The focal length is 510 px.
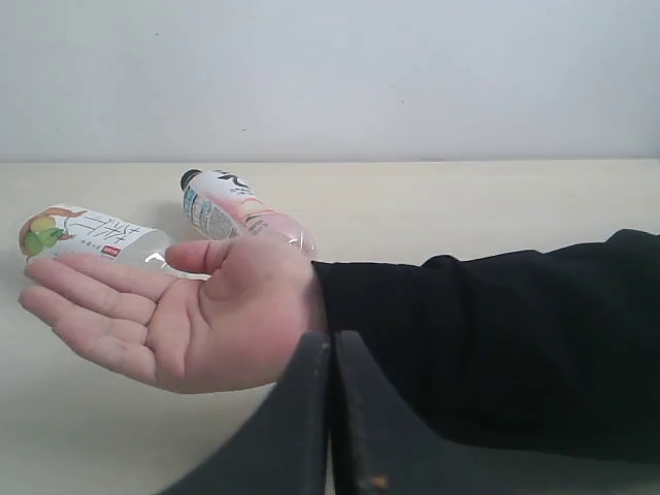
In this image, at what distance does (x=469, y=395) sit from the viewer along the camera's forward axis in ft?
0.752

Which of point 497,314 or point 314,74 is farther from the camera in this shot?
point 314,74

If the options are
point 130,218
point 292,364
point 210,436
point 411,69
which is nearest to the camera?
point 292,364

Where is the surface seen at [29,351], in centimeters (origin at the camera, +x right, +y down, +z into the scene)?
(-23.1, 9.5, 39.6)

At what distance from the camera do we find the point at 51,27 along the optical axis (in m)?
0.619

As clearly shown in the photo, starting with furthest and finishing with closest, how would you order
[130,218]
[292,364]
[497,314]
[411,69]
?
[411,69] > [130,218] > [497,314] > [292,364]

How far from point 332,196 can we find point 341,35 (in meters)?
0.196

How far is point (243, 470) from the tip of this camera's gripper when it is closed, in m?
0.056

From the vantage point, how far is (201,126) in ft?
2.263

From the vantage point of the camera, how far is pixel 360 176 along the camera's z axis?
2.170ft

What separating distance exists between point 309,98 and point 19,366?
17.49 inches

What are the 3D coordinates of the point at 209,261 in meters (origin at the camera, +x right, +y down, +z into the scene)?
(-0.063, 0.018, 0.270)

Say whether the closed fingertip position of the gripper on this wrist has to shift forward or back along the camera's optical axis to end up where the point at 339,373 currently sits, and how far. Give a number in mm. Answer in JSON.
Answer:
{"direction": "back", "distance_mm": 24}

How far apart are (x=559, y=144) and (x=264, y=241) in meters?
0.581

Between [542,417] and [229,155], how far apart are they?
57.2cm

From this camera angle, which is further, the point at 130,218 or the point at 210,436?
the point at 130,218

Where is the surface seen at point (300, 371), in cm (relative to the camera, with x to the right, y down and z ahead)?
(-0.5, 2.7, 9.5)

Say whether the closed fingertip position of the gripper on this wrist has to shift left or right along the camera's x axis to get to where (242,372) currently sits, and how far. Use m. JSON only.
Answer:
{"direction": "left", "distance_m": 0.041}

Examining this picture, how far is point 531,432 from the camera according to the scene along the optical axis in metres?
0.231

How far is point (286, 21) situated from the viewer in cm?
61.1

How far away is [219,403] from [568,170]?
548mm

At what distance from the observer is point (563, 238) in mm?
532

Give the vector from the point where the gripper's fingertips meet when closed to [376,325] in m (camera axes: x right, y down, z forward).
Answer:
(0.021, 0.011, 0.111)

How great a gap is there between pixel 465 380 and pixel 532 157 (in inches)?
22.12

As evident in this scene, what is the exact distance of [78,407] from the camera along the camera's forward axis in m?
0.350

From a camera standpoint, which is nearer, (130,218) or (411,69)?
(130,218)

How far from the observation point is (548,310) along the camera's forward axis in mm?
234
